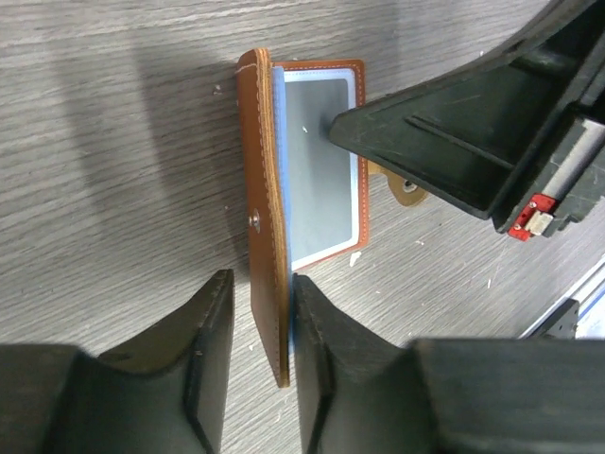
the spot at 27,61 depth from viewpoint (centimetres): 12.7
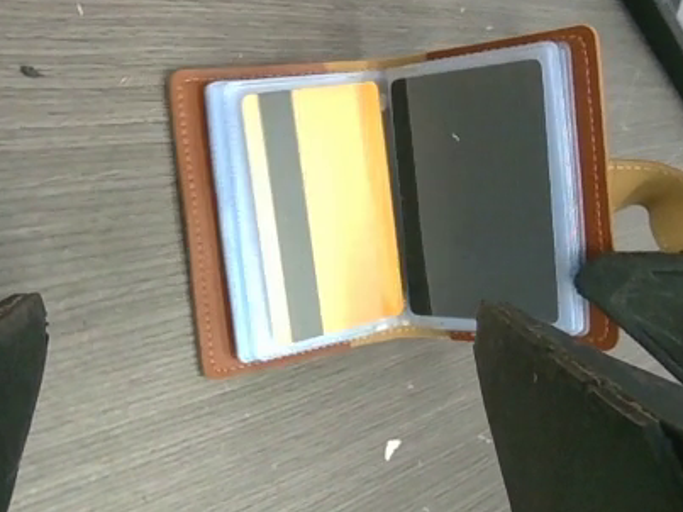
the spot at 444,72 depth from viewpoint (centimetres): 24.6
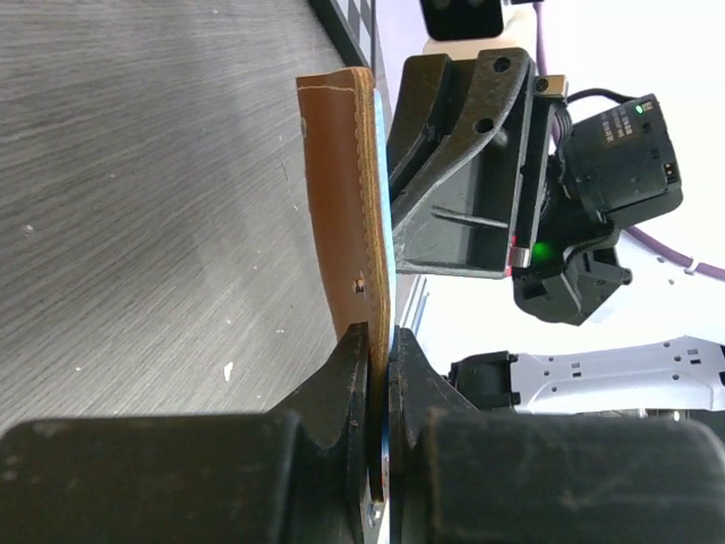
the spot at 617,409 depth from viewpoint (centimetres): 46.0
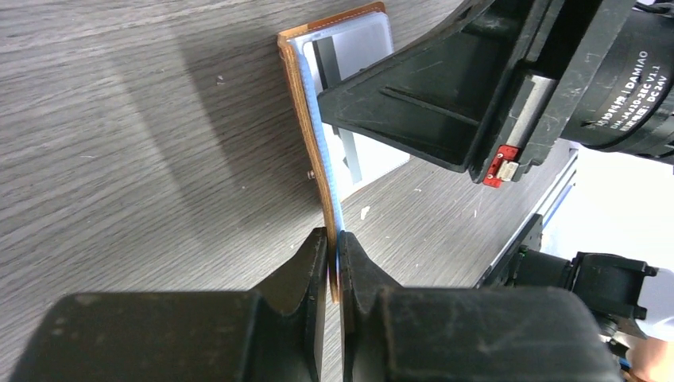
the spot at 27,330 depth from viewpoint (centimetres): 12.3
